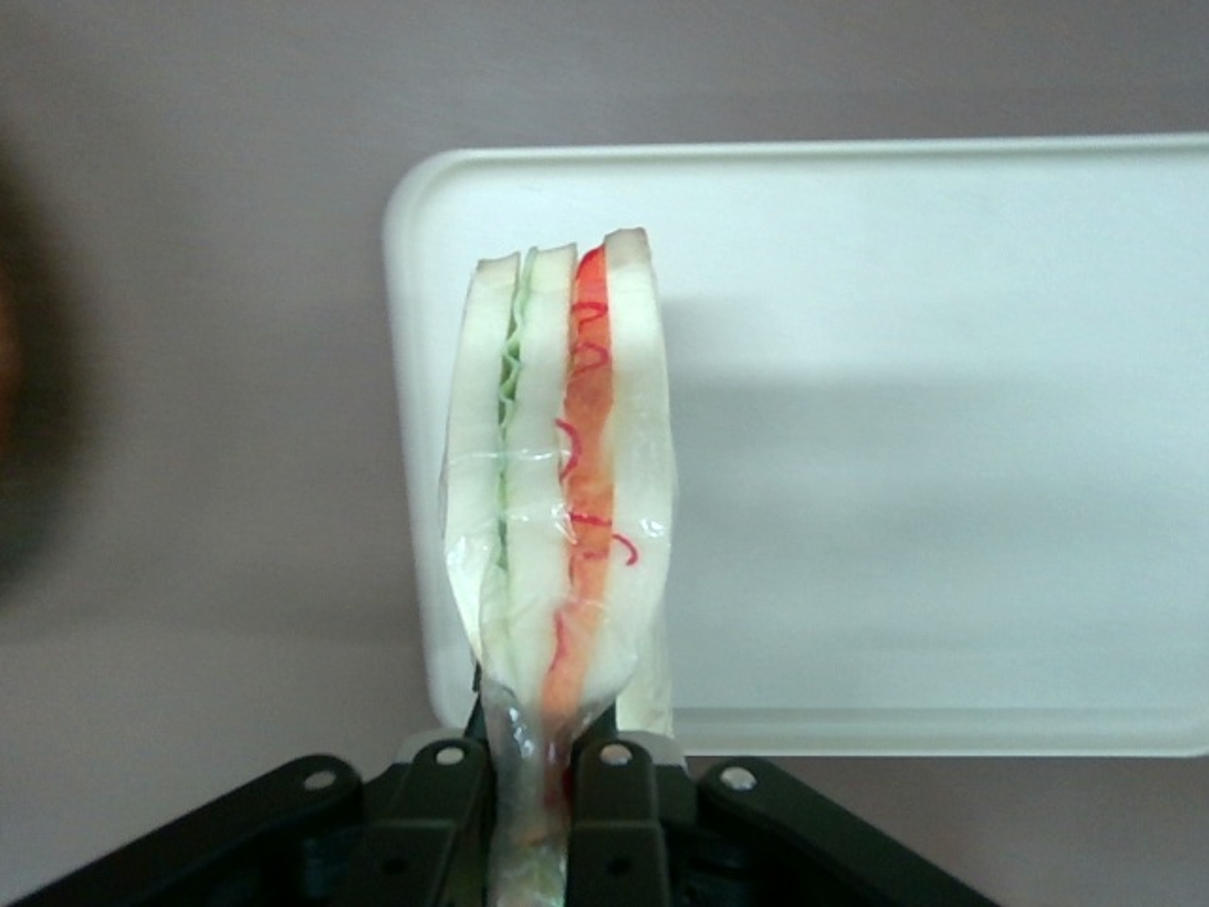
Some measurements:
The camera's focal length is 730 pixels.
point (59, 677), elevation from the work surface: 0 mm
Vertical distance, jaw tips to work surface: 161 mm
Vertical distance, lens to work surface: 303 mm
